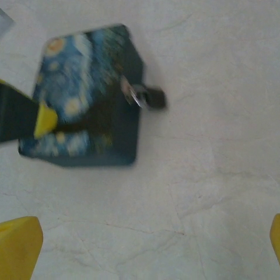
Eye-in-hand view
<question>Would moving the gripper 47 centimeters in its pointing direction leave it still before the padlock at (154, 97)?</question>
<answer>No</answer>
